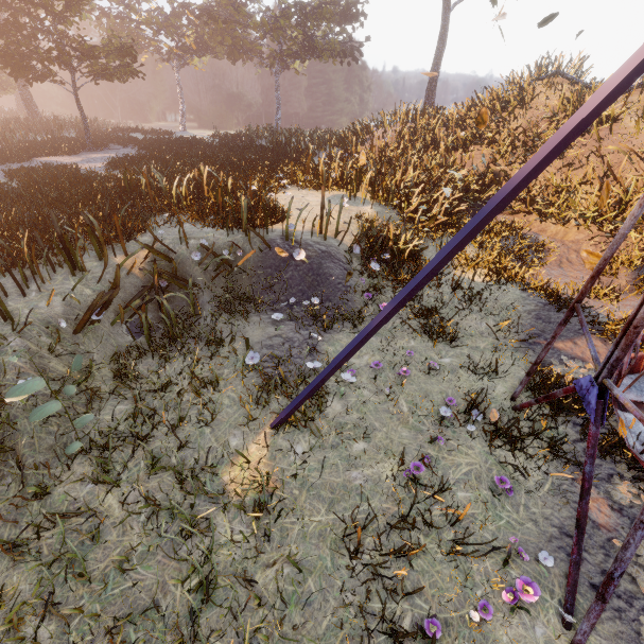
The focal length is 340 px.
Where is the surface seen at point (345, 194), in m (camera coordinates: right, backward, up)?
(0.86, -12.25, 4.64)

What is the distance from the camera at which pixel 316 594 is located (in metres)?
3.33

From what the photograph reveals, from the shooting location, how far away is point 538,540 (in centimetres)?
371

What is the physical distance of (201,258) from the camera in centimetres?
784

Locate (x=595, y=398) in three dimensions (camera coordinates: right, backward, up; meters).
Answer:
(2.55, -3.13, -0.71)

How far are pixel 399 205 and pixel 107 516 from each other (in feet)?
34.9

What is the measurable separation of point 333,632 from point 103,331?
5873mm

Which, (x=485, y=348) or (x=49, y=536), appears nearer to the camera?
(x=49, y=536)

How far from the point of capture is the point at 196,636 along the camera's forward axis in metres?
3.02

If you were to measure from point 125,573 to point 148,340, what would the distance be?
3840 mm

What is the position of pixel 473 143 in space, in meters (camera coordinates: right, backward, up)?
(6.85, -15.08, 8.05)

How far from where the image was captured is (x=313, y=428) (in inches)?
195

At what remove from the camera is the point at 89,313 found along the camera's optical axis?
5571mm

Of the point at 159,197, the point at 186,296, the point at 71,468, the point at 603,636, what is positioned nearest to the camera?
the point at 603,636

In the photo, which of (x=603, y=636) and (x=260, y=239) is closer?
(x=603, y=636)

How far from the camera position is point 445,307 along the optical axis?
7386 millimetres

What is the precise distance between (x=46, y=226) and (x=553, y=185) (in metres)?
16.2

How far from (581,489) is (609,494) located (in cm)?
192

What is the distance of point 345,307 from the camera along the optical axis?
7.33 metres

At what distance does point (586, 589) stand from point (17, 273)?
32.4ft

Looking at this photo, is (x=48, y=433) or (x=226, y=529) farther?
(x=48, y=433)

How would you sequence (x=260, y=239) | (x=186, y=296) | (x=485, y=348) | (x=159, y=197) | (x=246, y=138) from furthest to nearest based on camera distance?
1. (x=246, y=138)
2. (x=159, y=197)
3. (x=260, y=239)
4. (x=186, y=296)
5. (x=485, y=348)

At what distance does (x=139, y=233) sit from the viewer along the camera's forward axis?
8.11 m
